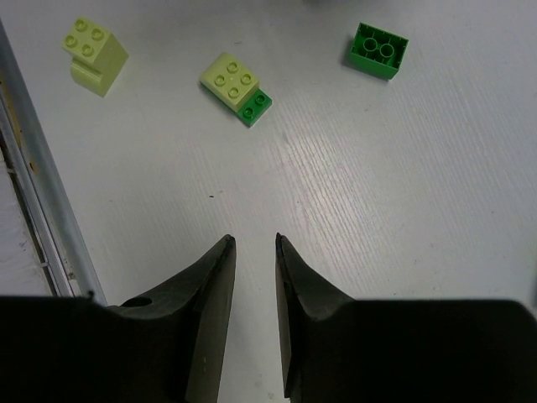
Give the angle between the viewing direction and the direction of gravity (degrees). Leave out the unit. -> 5
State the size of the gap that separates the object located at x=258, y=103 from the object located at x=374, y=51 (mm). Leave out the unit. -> 80
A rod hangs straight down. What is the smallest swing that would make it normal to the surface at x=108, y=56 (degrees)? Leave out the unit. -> 90
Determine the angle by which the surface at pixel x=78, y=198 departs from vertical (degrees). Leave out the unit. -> 90
